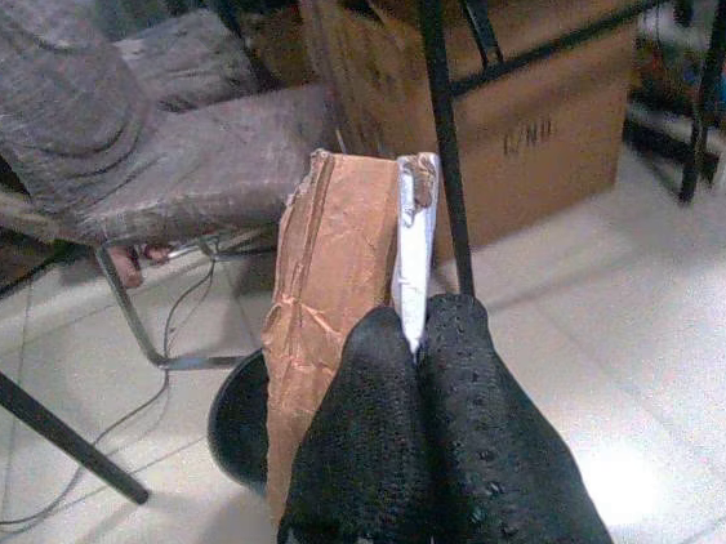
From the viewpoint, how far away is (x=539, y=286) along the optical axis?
3.536 ft

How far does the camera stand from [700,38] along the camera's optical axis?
1.070 meters

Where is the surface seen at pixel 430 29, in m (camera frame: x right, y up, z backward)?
(0.088, 0.318, -0.694)

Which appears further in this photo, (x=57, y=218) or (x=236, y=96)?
(x=236, y=96)

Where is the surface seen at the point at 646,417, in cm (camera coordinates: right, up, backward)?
(46.2, -23.6, -84.4)

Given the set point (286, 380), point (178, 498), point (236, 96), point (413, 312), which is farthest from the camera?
point (236, 96)

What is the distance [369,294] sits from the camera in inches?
4.71

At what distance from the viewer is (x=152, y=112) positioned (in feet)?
3.448

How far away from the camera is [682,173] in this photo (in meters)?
1.119

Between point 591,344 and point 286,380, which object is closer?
point 286,380

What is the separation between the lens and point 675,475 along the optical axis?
2.538 feet

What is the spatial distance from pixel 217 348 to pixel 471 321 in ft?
3.667

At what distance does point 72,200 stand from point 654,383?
100.5 cm

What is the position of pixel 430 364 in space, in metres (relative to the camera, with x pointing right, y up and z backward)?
(0.010, -0.013, -0.075)

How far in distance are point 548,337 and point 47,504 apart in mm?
969

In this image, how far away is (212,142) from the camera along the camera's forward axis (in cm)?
94.2

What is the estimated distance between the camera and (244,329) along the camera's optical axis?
1.165m

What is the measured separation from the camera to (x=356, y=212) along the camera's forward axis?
0.126m

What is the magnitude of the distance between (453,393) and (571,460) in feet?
0.052

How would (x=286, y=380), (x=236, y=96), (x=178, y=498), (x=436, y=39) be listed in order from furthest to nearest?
(x=236, y=96), (x=178, y=498), (x=436, y=39), (x=286, y=380)

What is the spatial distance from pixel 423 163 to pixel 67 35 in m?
1.032

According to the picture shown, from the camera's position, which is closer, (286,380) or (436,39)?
(286,380)

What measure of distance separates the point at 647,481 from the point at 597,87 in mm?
724
